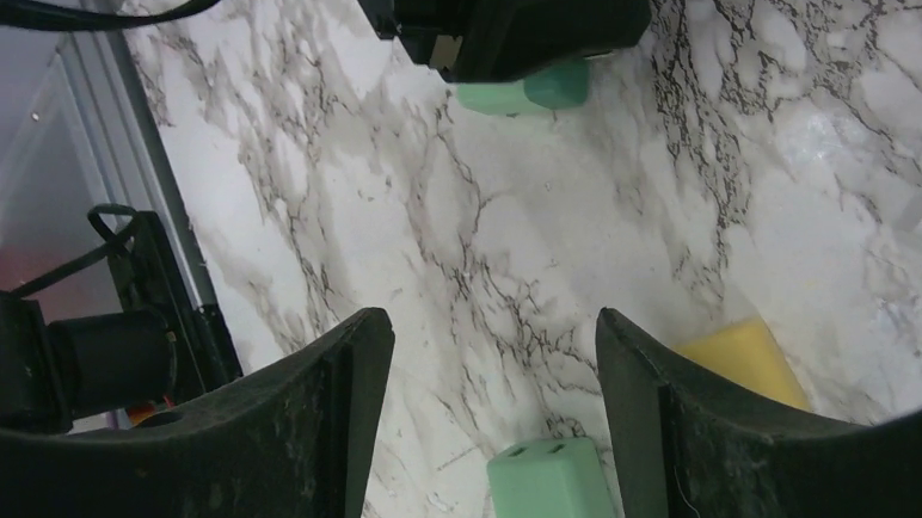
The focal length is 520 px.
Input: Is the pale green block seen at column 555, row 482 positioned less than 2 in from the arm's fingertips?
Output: No
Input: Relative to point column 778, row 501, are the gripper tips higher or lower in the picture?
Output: Higher
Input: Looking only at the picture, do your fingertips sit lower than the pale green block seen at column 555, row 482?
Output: No
